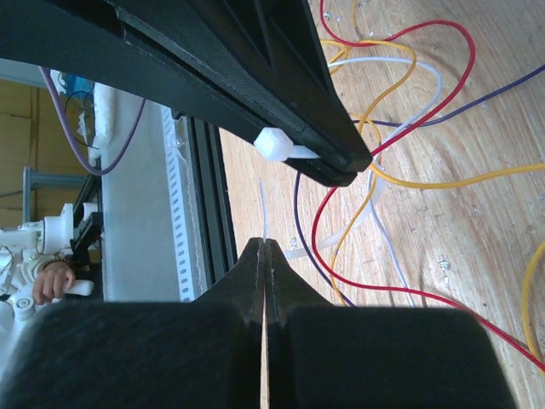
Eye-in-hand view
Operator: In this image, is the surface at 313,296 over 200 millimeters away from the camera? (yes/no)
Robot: No.
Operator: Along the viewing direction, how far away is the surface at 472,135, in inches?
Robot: ~6.2 inches.
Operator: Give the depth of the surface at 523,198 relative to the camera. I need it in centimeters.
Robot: ~14.1 centimeters.
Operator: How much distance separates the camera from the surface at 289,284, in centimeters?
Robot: ~9.2 centimeters.
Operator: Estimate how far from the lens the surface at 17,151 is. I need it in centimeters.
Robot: ~308.3 centimeters.
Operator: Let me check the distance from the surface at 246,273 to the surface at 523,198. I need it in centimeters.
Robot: ~12.4 centimeters.
